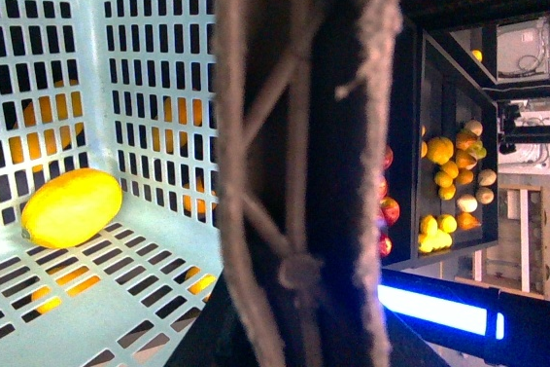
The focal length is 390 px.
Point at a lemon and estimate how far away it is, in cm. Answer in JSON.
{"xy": [72, 206], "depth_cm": 30.4}
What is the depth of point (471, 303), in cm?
31.8
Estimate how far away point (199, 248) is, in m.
0.310
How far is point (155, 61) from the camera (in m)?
0.299
